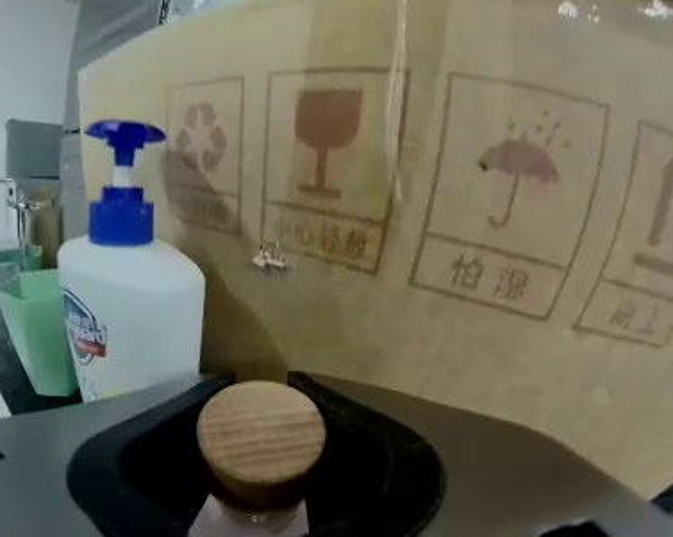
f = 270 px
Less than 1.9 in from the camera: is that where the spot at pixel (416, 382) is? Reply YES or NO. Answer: NO
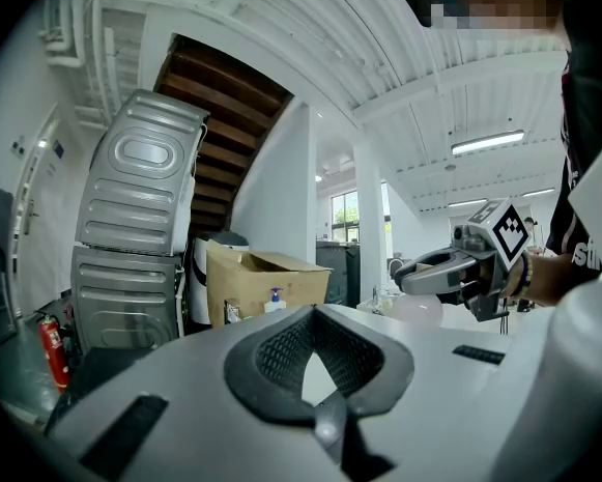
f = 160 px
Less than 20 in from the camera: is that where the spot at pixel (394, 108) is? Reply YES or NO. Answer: NO
